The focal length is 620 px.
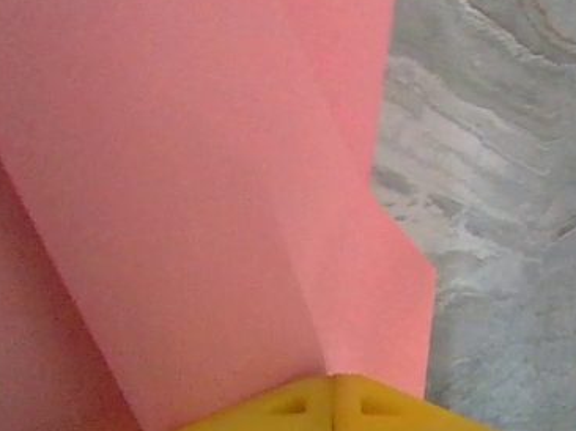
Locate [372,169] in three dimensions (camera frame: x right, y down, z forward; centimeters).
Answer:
(1.5, -0.8, 10.6)

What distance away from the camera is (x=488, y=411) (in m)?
0.178

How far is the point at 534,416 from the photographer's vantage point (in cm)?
20.7

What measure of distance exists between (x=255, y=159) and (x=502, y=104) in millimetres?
79

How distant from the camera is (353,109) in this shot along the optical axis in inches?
3.47

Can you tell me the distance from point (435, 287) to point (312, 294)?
57 mm

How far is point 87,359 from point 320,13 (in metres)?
0.050

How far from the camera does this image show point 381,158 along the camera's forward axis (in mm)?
108

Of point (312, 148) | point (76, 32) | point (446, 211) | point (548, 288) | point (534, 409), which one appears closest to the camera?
point (76, 32)

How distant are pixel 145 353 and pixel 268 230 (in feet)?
0.065

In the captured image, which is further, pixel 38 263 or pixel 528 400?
pixel 528 400

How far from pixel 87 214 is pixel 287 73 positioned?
1.07 inches

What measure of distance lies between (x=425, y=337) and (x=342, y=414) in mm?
58

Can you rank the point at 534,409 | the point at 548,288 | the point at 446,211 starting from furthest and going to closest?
the point at 534,409
the point at 548,288
the point at 446,211

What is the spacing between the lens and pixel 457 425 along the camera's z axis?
0.242ft

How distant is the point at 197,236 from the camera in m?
0.070

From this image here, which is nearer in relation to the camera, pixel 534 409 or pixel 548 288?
pixel 548 288

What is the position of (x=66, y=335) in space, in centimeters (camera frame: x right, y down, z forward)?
(-2.4, 1.3, 7.0)

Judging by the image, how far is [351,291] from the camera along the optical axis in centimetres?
9.3

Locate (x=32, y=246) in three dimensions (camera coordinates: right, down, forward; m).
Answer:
(-0.026, 0.003, 0.065)

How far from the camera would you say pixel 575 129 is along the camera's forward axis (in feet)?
0.524

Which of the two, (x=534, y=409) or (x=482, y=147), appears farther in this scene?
(x=534, y=409)

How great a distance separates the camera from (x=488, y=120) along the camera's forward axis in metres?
0.128
